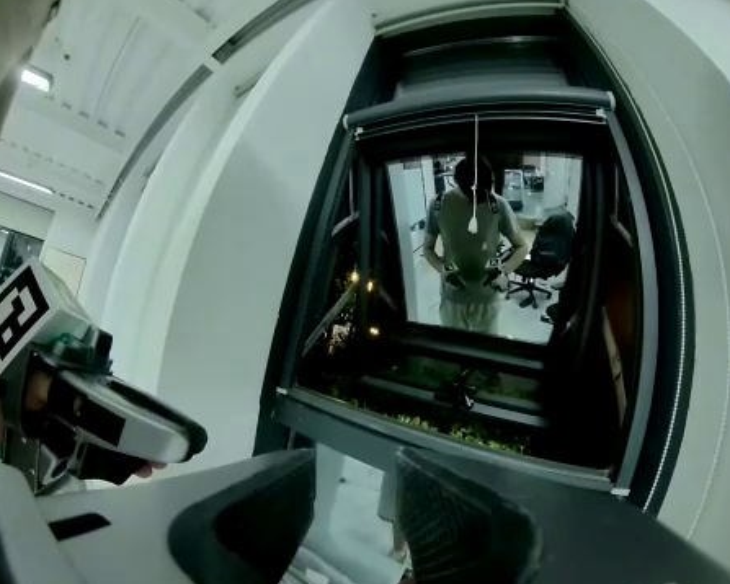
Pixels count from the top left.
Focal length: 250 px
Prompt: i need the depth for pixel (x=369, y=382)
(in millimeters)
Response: 829 millimeters

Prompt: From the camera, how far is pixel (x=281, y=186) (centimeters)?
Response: 53.5 centimeters

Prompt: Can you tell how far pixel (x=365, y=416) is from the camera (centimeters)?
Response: 44.5 centimeters

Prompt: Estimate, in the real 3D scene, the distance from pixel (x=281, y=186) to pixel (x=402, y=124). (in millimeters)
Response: 382 millimeters

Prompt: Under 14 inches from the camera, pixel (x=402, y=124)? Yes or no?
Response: no

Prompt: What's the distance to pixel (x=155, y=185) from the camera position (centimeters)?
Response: 95.1 centimeters

